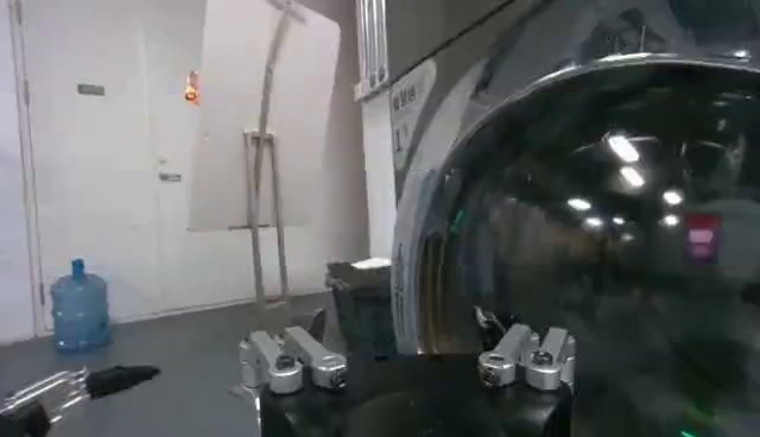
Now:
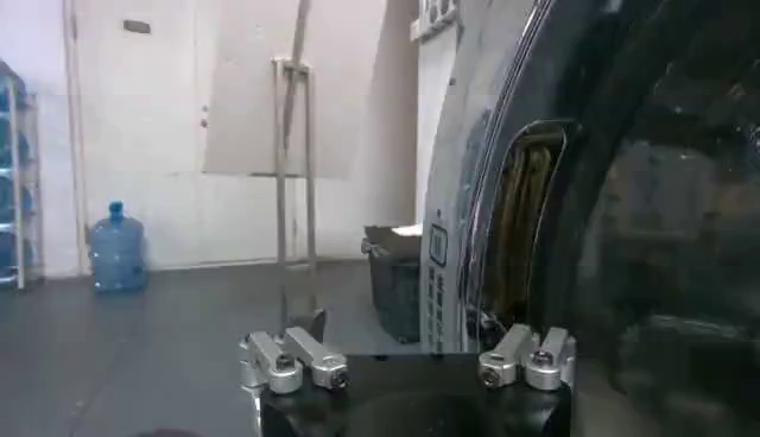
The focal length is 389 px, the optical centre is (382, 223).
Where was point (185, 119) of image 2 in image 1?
[142, 173]
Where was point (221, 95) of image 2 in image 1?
[201, 164]
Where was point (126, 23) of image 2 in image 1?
[80, 86]
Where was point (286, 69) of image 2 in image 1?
[254, 138]
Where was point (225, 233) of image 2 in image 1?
[187, 280]
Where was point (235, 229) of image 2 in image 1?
[197, 276]
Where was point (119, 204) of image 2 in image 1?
[80, 262]
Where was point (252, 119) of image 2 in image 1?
[227, 181]
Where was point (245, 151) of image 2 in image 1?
[222, 209]
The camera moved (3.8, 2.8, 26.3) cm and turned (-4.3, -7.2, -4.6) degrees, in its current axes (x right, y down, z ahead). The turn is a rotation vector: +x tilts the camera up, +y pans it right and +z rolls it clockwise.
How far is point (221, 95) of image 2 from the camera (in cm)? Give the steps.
Same point in image 1: (201, 164)
Lens distortion: small
Without the rotation = (201, 164) rotated by (4.3, 7.2, 4.6) degrees = (261, 125)
Parallax in x = 261 - 221 = 40 px
Pixels from centre = 261 - 382 = -121 px
Depth = (focal length * move right - pixels from centre * move ahead) / parallax = (389 * 3.8 - (-121) * 26.3) / 40 = (1478.2 - (-3182.3)) / 40 = 4660.5 / 40 = 116.5 cm
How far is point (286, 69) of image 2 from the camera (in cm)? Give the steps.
Same point in image 1: (254, 138)
Lens distortion: small
Without the rotation = (254, 138) rotated by (4.3, 7.2, 4.6) degrees = (312, 102)
Parallax in y = 102 - 69 = 33 px
Pixels from centre = 102 - 223 = -121 px
Depth = (focal length * move down - pixels from centre * move ahead) / parallax = (389 * 2.8 - (-121) * 26.3) / 33 = (1089.2 - (-3182.3)) / 33 = 4271.5 / 33 = 129.4 cm
